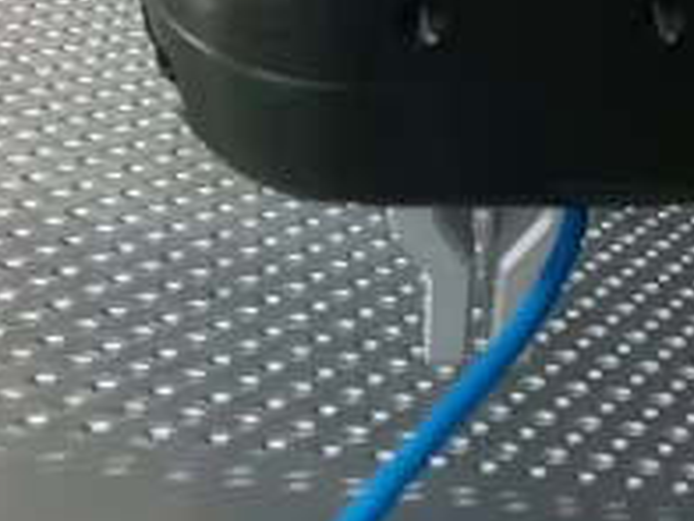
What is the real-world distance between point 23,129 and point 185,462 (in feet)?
0.678

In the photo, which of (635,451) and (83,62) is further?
(83,62)

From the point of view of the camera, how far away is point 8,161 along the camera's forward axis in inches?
18.59

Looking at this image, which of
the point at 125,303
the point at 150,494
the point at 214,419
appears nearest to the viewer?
the point at 150,494

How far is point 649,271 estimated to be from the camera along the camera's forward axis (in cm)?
52.9

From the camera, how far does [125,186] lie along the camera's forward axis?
478 mm

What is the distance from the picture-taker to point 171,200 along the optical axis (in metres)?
0.480

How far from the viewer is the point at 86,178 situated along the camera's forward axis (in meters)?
0.476

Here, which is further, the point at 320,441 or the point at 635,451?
the point at 635,451

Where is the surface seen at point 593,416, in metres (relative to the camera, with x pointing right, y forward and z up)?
(0.099, 0.428, -0.063)

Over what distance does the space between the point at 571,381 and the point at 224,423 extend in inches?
5.96

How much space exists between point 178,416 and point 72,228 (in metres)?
0.109

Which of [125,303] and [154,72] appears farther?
[154,72]

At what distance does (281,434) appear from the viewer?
38.0cm

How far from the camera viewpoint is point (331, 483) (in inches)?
14.40

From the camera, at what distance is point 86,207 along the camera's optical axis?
1.504ft

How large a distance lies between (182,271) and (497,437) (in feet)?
0.470

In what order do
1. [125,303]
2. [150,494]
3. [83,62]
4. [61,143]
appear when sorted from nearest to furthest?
[150,494] → [125,303] → [61,143] → [83,62]

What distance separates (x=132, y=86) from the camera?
548 millimetres

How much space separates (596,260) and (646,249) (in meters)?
0.035

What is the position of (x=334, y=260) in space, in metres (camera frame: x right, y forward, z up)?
(-0.005, 0.472, 0.000)

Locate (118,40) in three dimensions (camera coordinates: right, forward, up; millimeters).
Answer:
(-121, 583, 117)

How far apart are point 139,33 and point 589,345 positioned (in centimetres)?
30.1
